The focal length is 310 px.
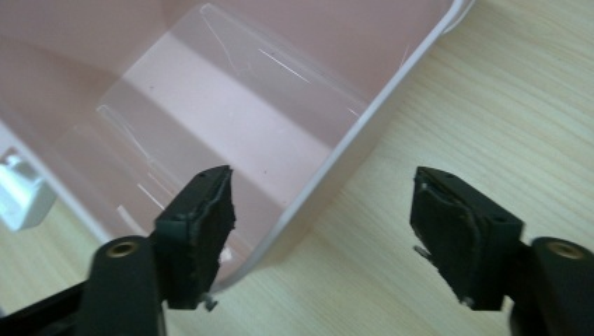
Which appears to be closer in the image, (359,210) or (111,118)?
(359,210)

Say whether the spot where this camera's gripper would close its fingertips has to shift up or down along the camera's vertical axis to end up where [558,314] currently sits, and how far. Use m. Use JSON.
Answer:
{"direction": "down", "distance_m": 0.017}

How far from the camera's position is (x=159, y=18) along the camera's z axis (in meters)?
0.258

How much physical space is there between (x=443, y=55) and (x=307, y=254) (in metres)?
0.189

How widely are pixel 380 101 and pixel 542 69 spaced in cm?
21.8

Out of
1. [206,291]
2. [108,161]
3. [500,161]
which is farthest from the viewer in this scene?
[108,161]

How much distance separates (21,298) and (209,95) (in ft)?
0.664

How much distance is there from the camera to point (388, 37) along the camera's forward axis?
0.252 m

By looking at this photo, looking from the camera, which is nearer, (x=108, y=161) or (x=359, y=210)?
(x=359, y=210)

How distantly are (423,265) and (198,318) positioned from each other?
0.512 ft

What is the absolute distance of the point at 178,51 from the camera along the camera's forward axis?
264 millimetres

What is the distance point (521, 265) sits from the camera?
6.5 cm

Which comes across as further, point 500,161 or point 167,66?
point 167,66

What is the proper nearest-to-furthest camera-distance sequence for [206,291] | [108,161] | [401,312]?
[206,291]
[401,312]
[108,161]

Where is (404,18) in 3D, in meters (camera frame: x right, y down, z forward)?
(0.090, -0.125, 0.254)

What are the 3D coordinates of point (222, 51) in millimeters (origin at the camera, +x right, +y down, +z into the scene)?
(-64, -100, 260)

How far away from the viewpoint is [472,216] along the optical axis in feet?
0.228

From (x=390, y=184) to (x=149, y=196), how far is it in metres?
0.180

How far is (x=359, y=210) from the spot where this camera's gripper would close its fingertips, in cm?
11.2

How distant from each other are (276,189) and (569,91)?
0.230m

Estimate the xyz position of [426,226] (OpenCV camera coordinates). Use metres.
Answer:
(0.038, 0.017, 0.088)

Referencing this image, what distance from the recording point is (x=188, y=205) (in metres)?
0.072

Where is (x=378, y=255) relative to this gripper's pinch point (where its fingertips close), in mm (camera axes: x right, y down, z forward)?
(47, 53, 94)

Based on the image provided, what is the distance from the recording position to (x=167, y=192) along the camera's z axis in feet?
0.758

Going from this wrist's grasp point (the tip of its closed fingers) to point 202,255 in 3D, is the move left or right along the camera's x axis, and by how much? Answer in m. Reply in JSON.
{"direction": "left", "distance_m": 0.031}

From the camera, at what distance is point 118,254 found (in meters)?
0.065

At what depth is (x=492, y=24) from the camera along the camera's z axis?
0.247 metres
